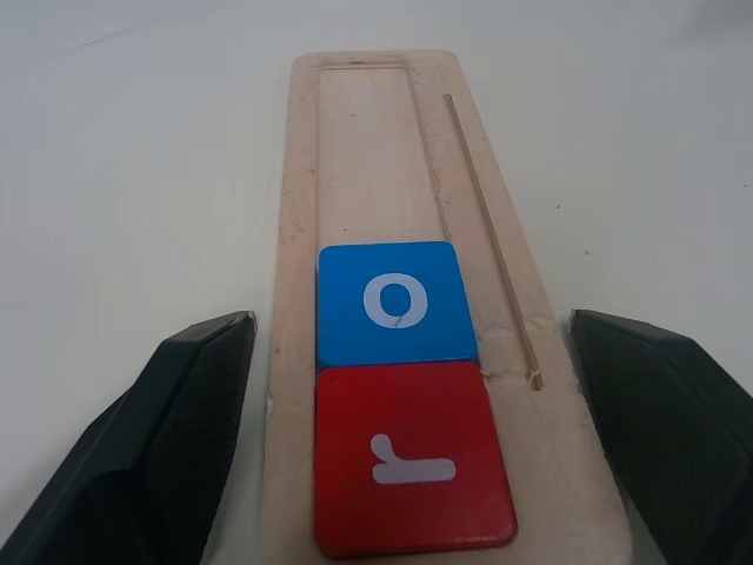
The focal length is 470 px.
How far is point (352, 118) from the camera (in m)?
0.148
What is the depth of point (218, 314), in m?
0.106
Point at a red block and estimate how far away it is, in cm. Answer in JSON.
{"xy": [412, 479], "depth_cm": 7.6}
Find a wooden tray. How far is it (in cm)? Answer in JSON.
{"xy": [391, 161], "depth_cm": 13.5}
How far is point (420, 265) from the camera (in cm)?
10.4
